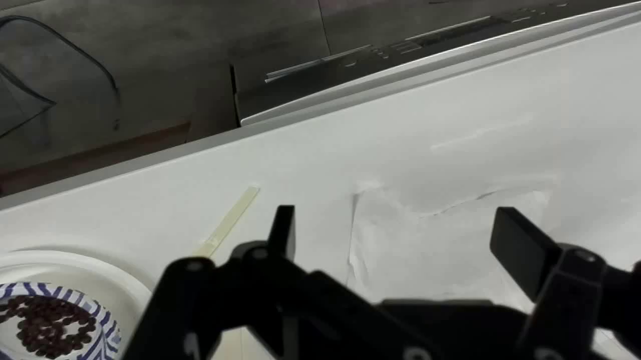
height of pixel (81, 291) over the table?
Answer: Approximately 30 millimetres.
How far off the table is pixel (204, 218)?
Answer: Approximately 0 millimetres.
